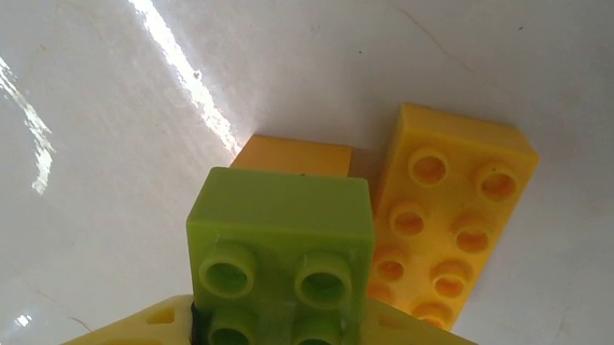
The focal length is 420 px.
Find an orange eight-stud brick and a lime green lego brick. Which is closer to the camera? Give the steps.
Orange eight-stud brick: pixel (452, 218), depth ≈ 10.8 cm
Lime green lego brick: pixel (280, 271), depth ≈ 7.5 cm
Comparison: 7.5 < 10.8
Closer: lime green lego brick
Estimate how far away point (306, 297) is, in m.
0.072
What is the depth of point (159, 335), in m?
0.072
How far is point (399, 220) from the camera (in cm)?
11.3
